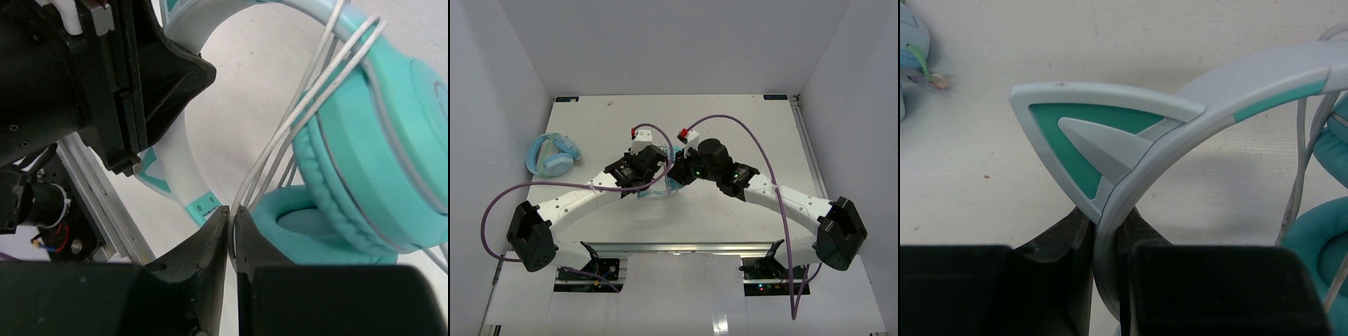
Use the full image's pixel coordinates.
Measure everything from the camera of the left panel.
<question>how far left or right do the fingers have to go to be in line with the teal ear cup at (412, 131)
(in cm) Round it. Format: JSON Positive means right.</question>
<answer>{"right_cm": 7}</answer>
